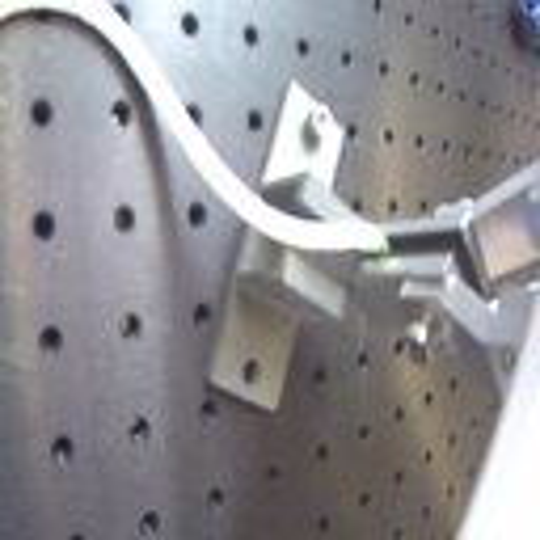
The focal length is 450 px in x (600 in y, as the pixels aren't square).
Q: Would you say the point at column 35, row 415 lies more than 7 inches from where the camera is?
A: No
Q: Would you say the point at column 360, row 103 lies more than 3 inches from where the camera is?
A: Yes
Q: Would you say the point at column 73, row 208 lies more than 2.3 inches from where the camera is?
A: Yes
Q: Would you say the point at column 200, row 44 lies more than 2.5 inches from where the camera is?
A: Yes
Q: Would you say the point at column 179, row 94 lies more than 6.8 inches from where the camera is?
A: No
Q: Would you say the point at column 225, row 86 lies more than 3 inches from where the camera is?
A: Yes
